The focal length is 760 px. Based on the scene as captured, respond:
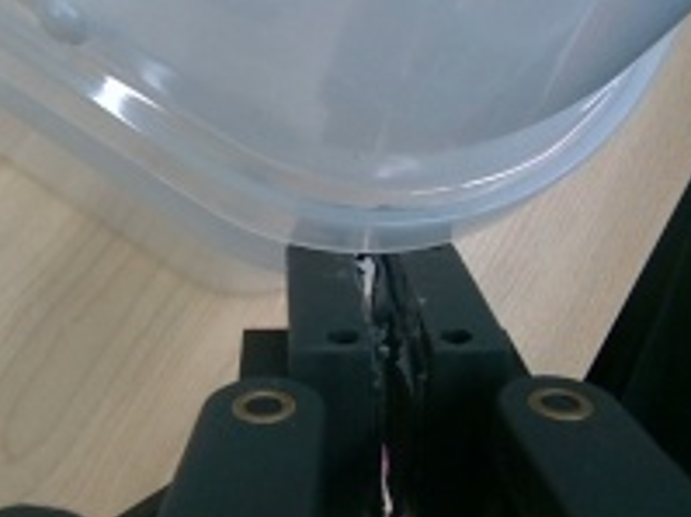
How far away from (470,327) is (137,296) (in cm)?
13.2

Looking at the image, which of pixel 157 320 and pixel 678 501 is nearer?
pixel 678 501

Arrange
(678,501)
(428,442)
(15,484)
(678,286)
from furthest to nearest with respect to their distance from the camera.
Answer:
(678,286)
(15,484)
(428,442)
(678,501)

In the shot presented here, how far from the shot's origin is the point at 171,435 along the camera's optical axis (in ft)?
0.66

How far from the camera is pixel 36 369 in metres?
0.19

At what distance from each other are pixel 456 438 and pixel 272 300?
13.0cm

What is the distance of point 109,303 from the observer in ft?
0.66

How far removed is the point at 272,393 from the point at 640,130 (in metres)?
0.20

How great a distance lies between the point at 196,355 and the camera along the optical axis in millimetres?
204

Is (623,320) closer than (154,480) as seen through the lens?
No

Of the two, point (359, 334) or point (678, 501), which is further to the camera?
point (359, 334)

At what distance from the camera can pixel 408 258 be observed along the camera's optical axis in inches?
4.43

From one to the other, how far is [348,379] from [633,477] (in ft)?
0.11

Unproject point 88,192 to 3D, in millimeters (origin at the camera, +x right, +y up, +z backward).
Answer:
(-69, 18, -202)

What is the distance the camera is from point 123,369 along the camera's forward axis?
19.9 centimetres

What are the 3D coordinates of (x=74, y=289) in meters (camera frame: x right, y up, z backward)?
(-0.073, -0.008, -0.199)

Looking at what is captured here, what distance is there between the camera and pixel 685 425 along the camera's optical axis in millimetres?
258

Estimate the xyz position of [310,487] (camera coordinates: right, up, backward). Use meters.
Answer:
(-0.003, -0.020, -0.065)

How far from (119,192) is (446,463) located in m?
0.14

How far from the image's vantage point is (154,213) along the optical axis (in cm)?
20.6

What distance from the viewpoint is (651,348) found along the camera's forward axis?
271 mm

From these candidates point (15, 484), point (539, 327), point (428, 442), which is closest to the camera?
point (428, 442)

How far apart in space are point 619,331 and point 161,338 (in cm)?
16.9
